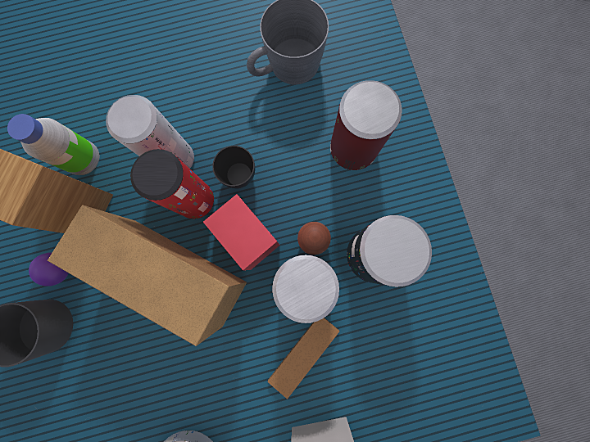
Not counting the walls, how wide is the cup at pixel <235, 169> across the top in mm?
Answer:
50
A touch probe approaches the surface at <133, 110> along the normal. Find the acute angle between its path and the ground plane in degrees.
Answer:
90
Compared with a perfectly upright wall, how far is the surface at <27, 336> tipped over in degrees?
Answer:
90
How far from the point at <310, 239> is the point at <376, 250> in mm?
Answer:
95
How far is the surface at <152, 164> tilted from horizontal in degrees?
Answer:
0
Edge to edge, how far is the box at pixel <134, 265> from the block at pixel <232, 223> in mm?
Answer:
16
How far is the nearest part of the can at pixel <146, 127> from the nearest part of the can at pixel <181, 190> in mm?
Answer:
13
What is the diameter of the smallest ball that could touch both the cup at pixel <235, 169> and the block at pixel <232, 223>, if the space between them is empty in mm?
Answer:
15
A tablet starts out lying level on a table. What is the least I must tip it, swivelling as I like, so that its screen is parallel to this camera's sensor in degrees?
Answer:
8
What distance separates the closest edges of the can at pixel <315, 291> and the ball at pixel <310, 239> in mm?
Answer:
6
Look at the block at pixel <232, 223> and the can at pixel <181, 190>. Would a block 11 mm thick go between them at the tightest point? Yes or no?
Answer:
Yes.
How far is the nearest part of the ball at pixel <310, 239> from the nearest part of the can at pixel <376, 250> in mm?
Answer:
25
